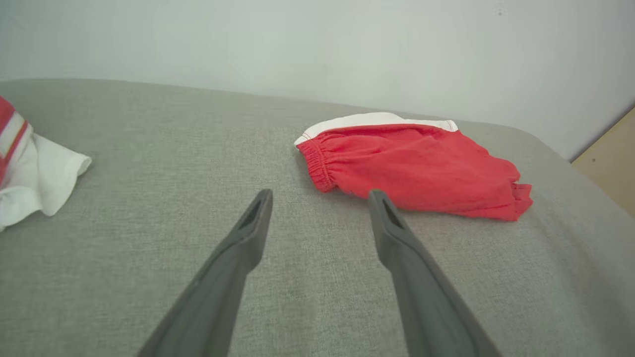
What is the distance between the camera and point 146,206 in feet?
0.61

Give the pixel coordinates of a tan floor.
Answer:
(612, 159)

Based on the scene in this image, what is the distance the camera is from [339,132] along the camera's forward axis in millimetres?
264

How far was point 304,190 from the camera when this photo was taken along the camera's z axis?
0.23m

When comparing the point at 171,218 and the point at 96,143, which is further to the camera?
the point at 96,143

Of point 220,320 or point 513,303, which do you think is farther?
point 513,303

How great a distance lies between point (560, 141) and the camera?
917 mm

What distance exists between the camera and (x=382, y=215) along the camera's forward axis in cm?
8.6

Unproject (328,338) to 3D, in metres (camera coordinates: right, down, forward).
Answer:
(0.007, 0.106, 0.154)

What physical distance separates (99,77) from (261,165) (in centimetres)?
44.1

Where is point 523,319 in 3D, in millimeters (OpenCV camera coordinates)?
(172, 124, 198)

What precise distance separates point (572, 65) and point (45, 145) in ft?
3.67

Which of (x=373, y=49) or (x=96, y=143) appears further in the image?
(x=373, y=49)

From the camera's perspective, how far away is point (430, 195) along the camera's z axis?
0.759ft

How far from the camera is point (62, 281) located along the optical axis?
140 millimetres

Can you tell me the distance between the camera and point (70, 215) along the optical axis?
6.62 inches

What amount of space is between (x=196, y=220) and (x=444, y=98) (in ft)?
2.25

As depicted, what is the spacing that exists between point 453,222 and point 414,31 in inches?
17.83
